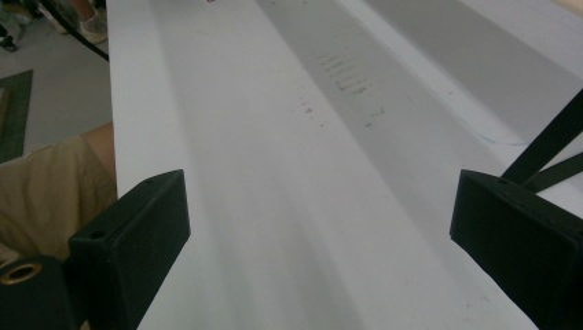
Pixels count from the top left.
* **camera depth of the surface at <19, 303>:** 0.049 metres.
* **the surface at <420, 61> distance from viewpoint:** 0.381 metres.
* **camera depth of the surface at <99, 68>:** 1.556 metres.
